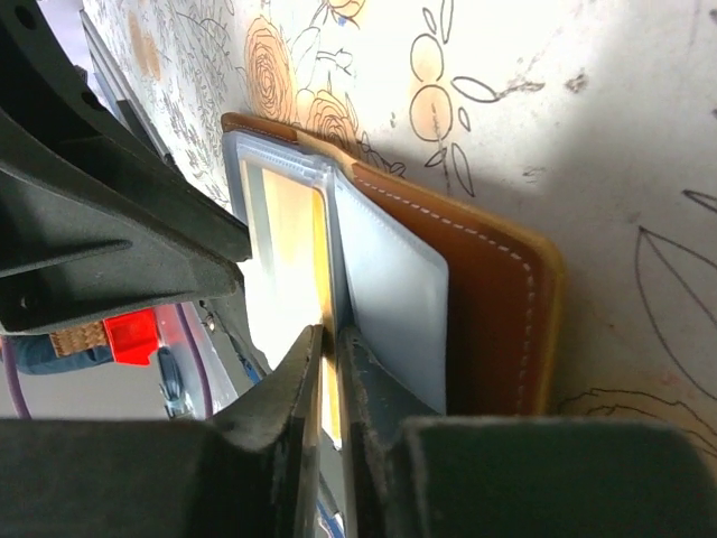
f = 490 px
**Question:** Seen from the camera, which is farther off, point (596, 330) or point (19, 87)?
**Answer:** Point (19, 87).

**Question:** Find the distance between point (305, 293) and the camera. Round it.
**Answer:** 15 cm.

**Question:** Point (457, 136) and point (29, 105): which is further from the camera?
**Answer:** Point (29, 105).

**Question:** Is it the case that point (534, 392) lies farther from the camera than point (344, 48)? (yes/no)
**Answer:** No.

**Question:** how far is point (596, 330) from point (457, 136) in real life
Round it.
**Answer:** 4 cm.

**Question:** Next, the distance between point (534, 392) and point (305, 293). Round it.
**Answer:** 8 cm.

